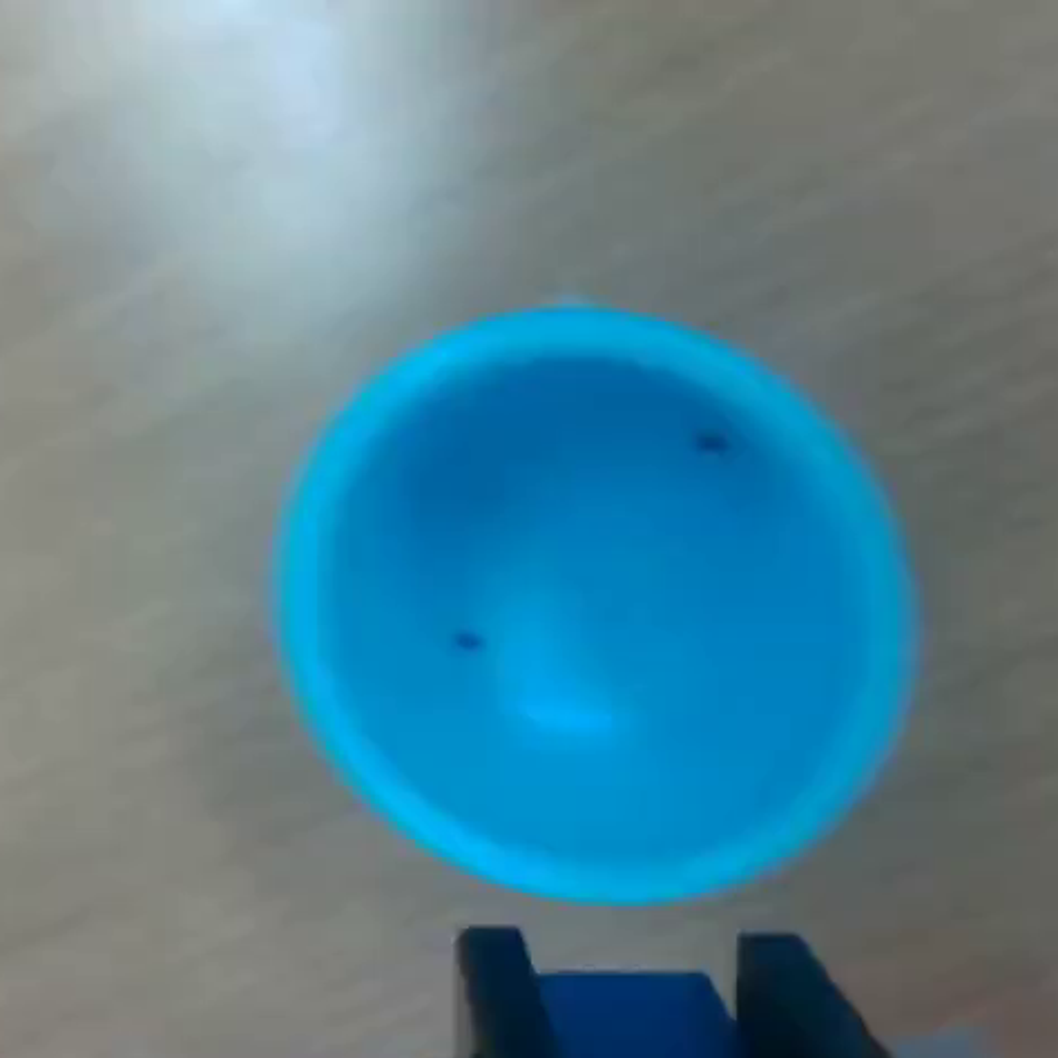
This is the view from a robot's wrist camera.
camera depth of the blue cup ... 290 millimetres
the blue cup width ... 103 millimetres
